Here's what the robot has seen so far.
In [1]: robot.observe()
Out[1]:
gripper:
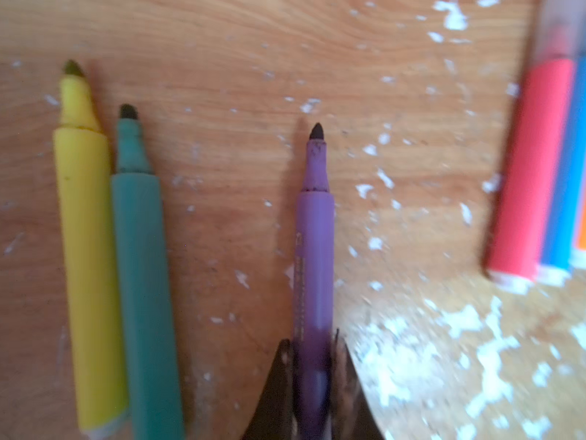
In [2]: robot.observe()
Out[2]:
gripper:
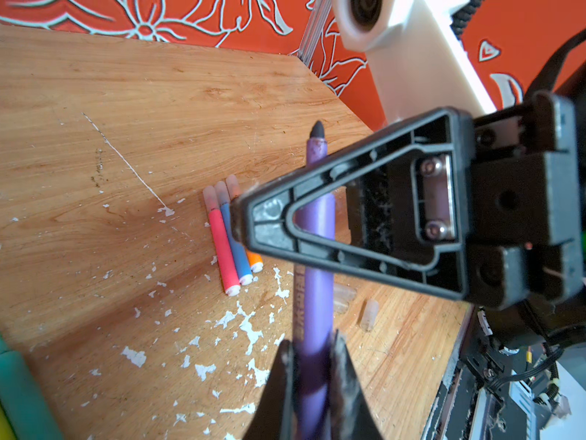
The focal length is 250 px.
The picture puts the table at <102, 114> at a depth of 13 inches.
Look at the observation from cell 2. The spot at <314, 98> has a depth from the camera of 24 inches.
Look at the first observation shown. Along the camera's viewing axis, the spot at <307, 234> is 4 inches out.
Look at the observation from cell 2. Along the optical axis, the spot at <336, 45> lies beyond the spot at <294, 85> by 4 inches.
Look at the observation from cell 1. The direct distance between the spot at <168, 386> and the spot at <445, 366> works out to 4 inches.
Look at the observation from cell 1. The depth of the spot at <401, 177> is 4 inches.
